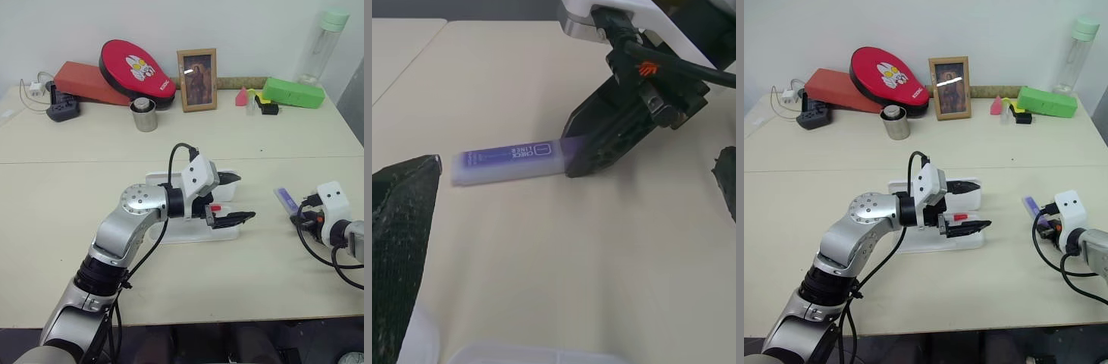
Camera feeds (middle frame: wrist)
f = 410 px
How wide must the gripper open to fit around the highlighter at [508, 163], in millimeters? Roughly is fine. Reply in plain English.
The physical width of the highlighter at [508, 163] comes out to 25 mm.
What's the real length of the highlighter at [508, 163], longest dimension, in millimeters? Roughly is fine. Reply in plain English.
In the real world, the longest dimension of the highlighter at [508, 163] is about 88 mm.
